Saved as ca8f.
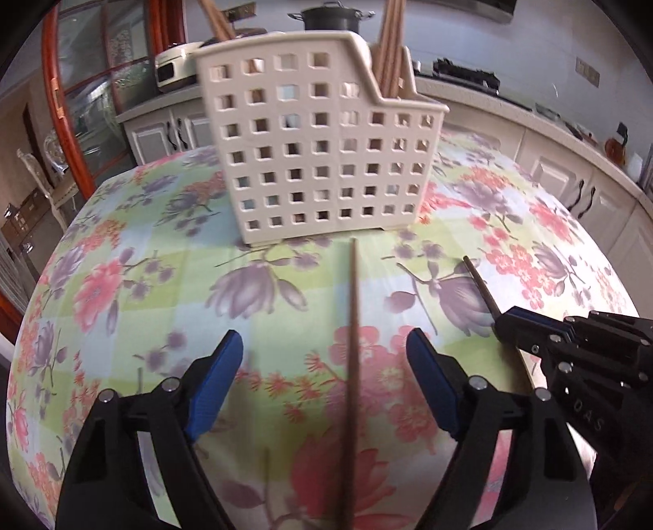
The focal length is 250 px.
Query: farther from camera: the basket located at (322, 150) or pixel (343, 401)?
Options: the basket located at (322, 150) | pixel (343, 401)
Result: the basket located at (322, 150)
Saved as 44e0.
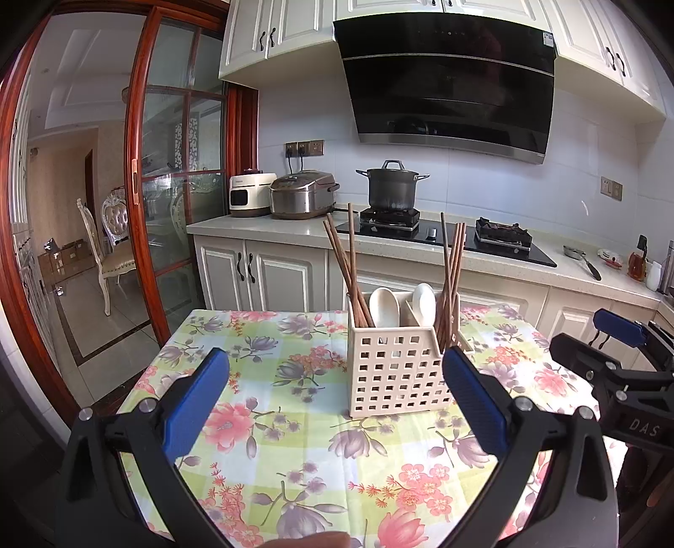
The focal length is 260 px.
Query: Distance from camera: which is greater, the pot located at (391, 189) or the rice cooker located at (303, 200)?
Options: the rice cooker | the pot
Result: the rice cooker
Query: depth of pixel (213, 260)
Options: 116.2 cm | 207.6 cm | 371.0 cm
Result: 116.2 cm
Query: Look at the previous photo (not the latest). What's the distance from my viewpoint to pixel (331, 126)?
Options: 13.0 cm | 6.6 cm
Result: 13.0 cm
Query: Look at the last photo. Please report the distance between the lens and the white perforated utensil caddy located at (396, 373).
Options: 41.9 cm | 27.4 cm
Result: 27.4 cm
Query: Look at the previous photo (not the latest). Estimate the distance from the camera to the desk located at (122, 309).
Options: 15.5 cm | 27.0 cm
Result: 15.5 cm
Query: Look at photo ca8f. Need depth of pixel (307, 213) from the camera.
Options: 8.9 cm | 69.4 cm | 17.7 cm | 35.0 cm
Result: 17.7 cm
